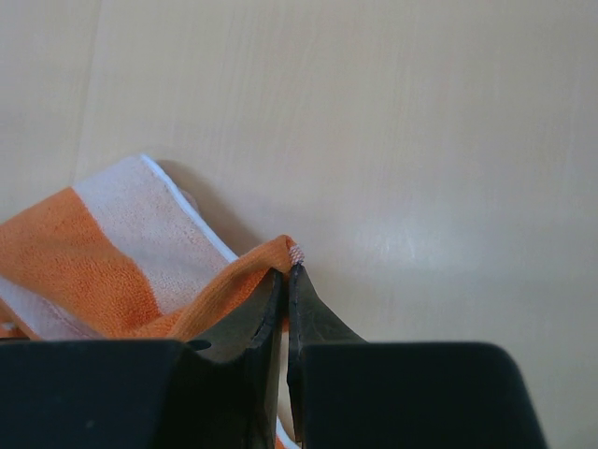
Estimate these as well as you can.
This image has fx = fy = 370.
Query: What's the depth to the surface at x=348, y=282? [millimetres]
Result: 261 mm
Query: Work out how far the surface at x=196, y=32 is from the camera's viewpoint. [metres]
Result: 0.285 m
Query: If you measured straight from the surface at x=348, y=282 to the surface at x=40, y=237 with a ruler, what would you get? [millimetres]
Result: 193 mm
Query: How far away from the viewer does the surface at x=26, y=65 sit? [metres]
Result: 0.294 m
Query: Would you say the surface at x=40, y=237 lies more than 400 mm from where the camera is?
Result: no
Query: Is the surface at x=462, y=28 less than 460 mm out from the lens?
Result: yes
